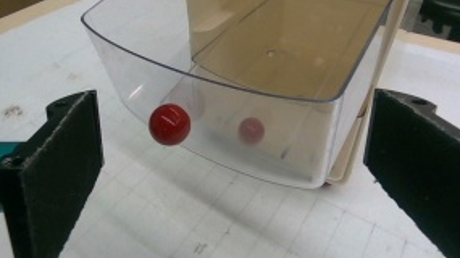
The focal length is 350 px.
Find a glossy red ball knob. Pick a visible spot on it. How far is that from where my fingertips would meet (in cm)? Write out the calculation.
Where the fingertips would meet: pixel (224, 116), depth ≈ 11.2 cm
Glossy red ball knob: pixel (170, 118), depth ≈ 14.0 cm
Ahead = object depth - fingertip depth = 14.0 - 11.2 = 2.8 cm
Right of the fingertips ≈ -1.9 cm
Down from the fingertips ≈ 0.2 cm
Distance = √(ahead² + right² + down²) = √(2.8² + (-1.9)² + 0.2²) = 3.4 cm
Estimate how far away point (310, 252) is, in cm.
21.9
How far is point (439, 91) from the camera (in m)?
0.337
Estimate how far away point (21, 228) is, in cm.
6.7
